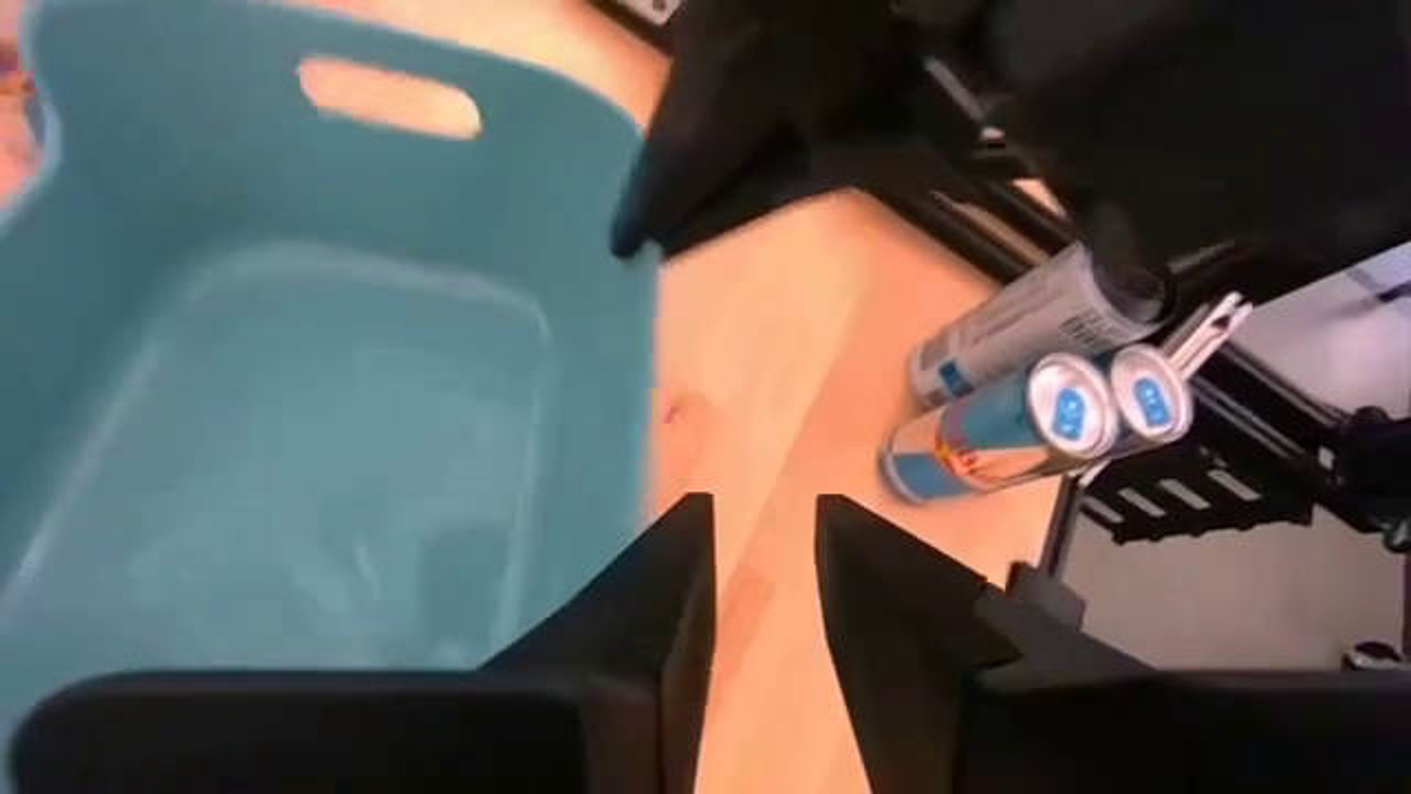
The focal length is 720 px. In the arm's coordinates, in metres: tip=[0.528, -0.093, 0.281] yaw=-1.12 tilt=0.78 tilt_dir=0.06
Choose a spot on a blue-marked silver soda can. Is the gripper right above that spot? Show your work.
Blue-marked silver soda can: pixel (1021, 431)
Going straight down, the gripper lands at: (538, 632)
Gap right in the image ≈ 0.202 m
Gap up in the image ≈ 0.087 m
Image right, in the arm's axes = (cos(yaw), sin(yaw)) = (cos(-1.12), sin(-1.12)) = (0.436, -0.900)
Image up, in the arm's axes = (-sin(yaw), cos(yaw)) = (0.900, 0.436)
Move = gap right × image right + gap up × image up = 0.202 × (0.436, -0.900) + 0.087 × (0.900, 0.436) = (0.166, -0.144) m
Target = tip + move = (0.528, -0.093) + (0.166, -0.144) = (0.694, -0.237) m
Length of the move = √(0.166² + (-0.144)²) = 0.220 m
Lined up (within 0.02 m)? 0.220 ≥ 0.02, so no
